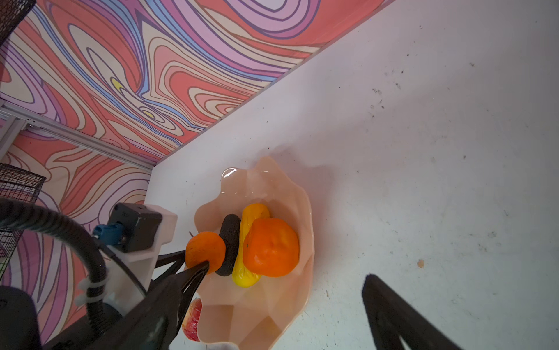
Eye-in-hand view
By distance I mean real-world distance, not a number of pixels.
Compute the norm of the vector from pixel (388, 233) to pixel (453, 312).
0.079 meters
Estimate depth: pixel (388, 233).
0.230 meters
Between pixel (136, 320) and pixel (408, 237), which is further from where the shot was taken?
pixel (408, 237)
